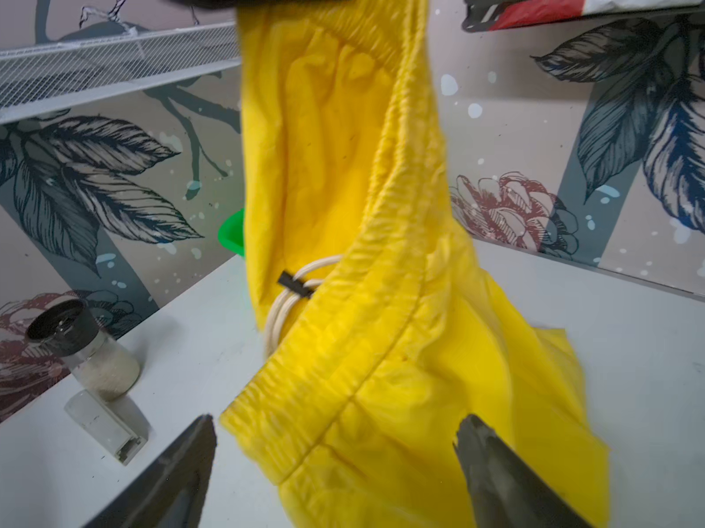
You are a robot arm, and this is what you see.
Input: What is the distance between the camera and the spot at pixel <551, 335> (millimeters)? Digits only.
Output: 394
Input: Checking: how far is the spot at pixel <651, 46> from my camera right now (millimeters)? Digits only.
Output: 376
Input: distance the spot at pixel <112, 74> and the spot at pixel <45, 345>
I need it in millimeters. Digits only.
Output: 335
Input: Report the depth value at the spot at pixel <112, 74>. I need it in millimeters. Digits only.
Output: 382
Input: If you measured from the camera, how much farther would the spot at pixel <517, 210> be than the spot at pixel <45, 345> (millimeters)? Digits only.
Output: 242
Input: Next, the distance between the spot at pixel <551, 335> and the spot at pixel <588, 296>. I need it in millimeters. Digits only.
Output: 121
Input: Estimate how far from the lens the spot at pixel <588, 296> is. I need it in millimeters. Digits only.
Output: 457
